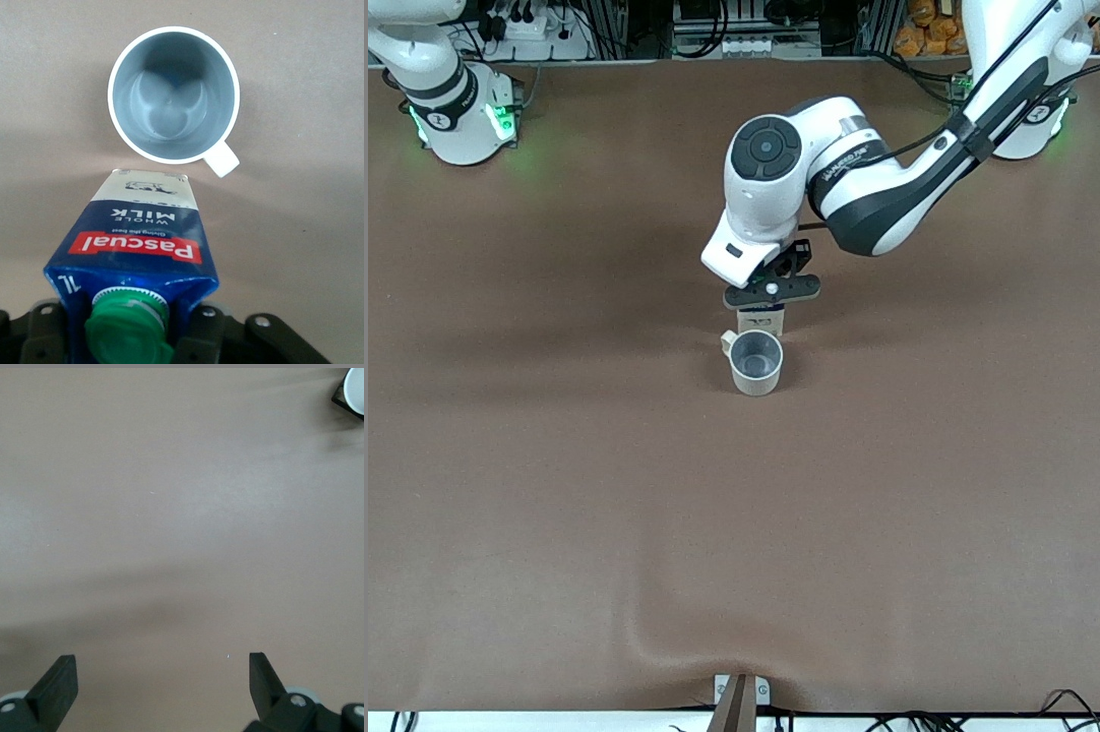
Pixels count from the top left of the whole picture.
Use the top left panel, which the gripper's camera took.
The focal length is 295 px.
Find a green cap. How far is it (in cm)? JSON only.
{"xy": [129, 333], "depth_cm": 11.0}
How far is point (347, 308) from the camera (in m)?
0.325
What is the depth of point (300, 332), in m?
0.335
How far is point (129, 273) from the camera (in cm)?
11.6
